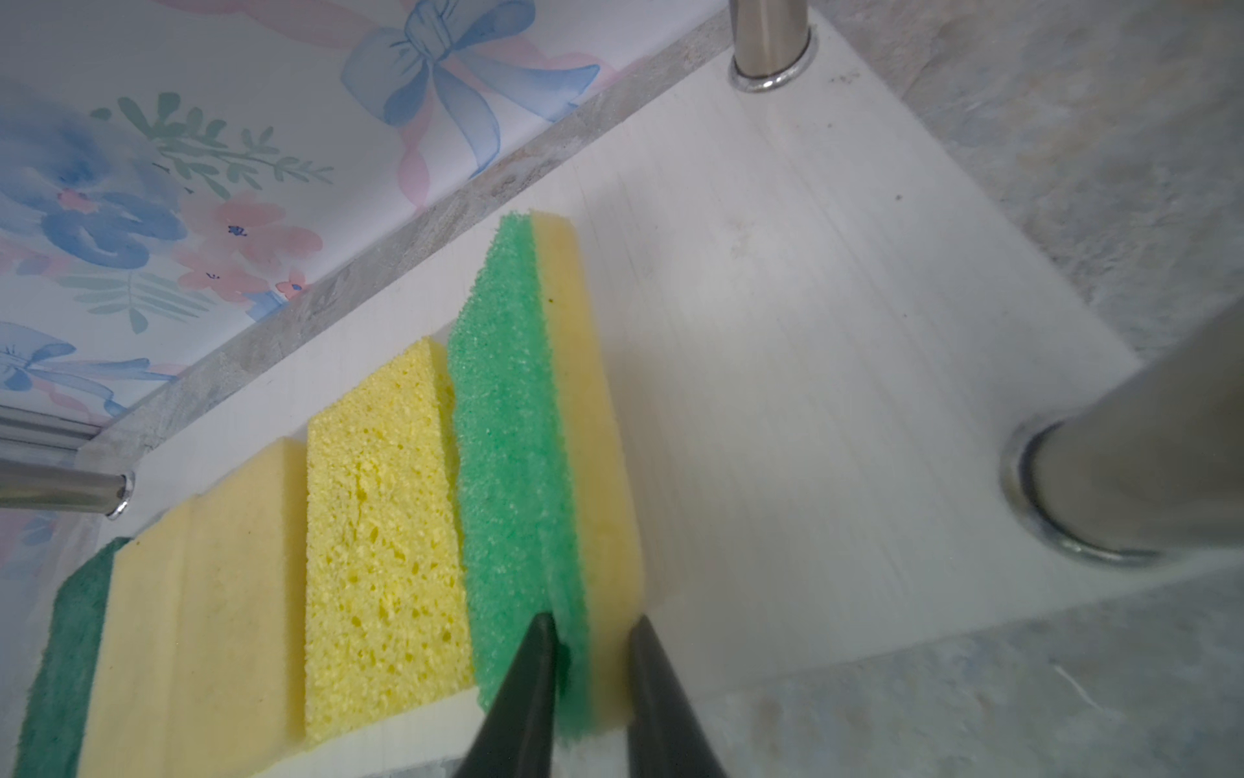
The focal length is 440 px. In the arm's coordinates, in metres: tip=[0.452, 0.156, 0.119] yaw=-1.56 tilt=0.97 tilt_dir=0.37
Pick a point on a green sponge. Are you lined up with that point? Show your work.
Green sponge: at (551, 536)
Where the gripper would land if lowered straight down: (641, 627)
Error right in the image ≈ 0.001 m
Error up in the image ≈ 0.018 m
Image right, in the arm's axes = (cos(yaw), sin(yaw)) = (cos(-1.56), sin(-1.56)) = (0.011, -1.000)
Image up, in the arm's axes = (-sin(yaw), cos(yaw)) = (1.000, 0.011)
Move = error right × image right + error up × image up = 0.001 × (0.011, -1.000) + 0.018 × (1.000, 0.011) = (0.018, -0.001) m
Target = tip + move = (0.452, 0.156) + (0.018, -0.001) = (0.470, 0.155) m
Distance to move = √(0.018² + (-0.001)²) = 0.018 m
Lined up (within 0.02 m)? 0.018 < 0.02, so yes
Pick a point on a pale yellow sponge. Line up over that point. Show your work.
Pale yellow sponge: at (386, 595)
Where the gripper would land if lowered straight down: (641, 627)
Error right in the image ≈ -0.087 m
Error up in the image ≈ 0.009 m
Image right, in the arm's axes = (cos(yaw), sin(yaw)) = (cos(-1.56), sin(-1.56)) = (0.011, -1.000)
Image up, in the arm's axes = (-sin(yaw), cos(yaw)) = (1.000, 0.011)
Move = error right × image right + error up × image up = -0.087 × (0.011, -1.000) + 0.009 × (1.000, 0.011) = (0.008, 0.087) m
Target = tip + move = (0.452, 0.156) + (0.008, 0.087) = (0.460, 0.243) m
Distance to move = √(0.008² + 0.087²) = 0.087 m
Lined up before the move (within 0.02 m)? 0.087 ≥ 0.02, so no
